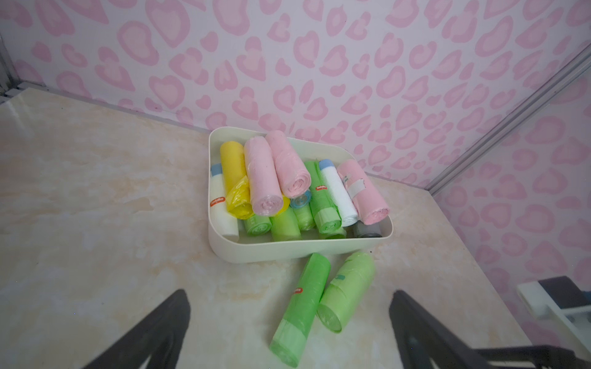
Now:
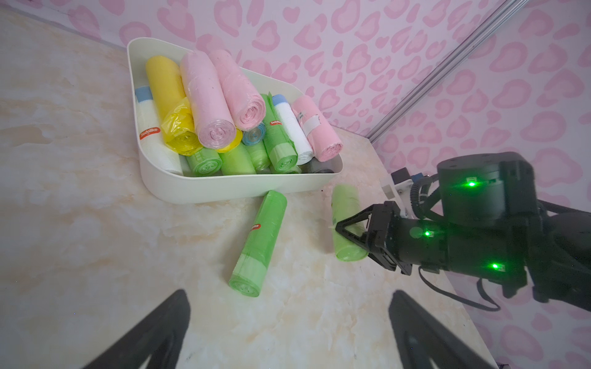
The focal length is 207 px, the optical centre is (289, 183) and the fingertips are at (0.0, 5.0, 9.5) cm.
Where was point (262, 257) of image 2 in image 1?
[302, 325]
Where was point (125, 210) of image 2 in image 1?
[194, 265]
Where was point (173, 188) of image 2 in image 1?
[229, 250]
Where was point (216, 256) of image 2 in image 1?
[260, 316]
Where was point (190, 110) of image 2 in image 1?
[248, 185]
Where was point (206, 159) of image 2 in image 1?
[258, 223]
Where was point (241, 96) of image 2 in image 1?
[289, 172]
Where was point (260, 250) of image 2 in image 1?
[300, 317]
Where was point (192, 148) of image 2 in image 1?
[248, 213]
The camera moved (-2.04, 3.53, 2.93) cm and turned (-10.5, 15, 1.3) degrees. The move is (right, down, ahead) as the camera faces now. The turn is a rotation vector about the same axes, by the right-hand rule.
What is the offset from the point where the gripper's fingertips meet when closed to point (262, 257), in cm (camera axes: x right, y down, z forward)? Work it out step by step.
In image 1: (302, 325)
Lens distortion: small, but non-square pixels can throw off triangulation
Estimated depth ≈ 27.1 cm
Right of the camera ≈ -3.5 cm
Down from the camera ≈ 9.0 cm
From the fingertips = (right, down, depth) - fingertips = (-3.5, 9.0, 27.1) - (0.0, 5.0, 9.5) = (-3.5, 4.0, 17.6) cm
Between the fingers? no
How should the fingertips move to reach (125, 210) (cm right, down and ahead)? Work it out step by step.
In image 1: (194, 265)
Lens distortion: small, but non-square pixels can throw off triangulation
Estimated depth ≈ 25.0 cm
Right of the camera ≈ -19.8 cm
Down from the camera ≈ 3.0 cm
From the fingertips = (right, down, depth) - fingertips = (-19.8, 3.0, 25.0) - (0.0, 5.0, 9.5) = (-19.8, -2.0, 15.5) cm
Between the fingers? no
